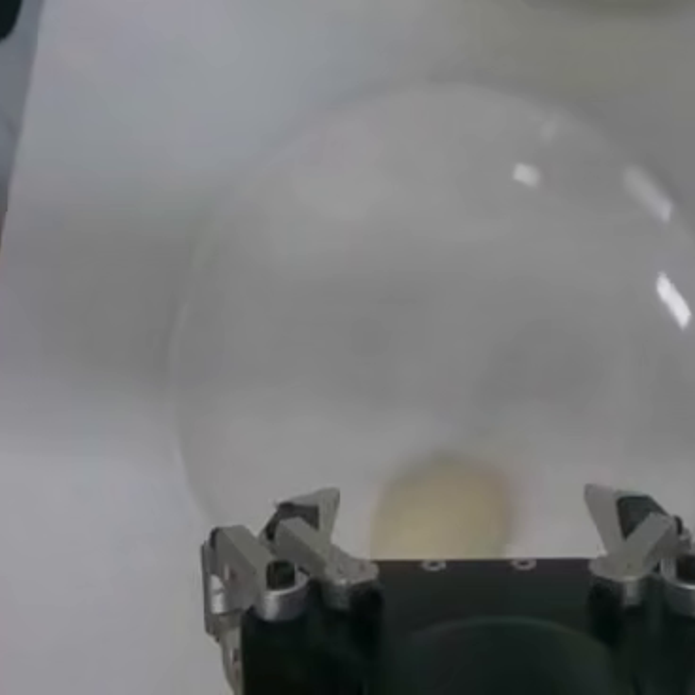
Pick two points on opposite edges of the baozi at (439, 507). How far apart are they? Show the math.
Real size ≈ 7.9 cm
Edge pixels: (376, 507), (512, 507)
Apparent size = 512 - 376 = 136 px
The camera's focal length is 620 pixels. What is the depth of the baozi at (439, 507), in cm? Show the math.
Distance from the camera = focal length · real size / apparent size = 620 · 7.9 / 136 = 36.0 cm
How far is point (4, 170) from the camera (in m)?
0.769
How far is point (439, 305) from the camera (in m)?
0.353
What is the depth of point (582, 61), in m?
0.373
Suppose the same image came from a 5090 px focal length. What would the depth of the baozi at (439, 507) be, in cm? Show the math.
Distance from the camera = focal length · real size / apparent size = 5090 · 7.9 / 136 = 295.7 cm
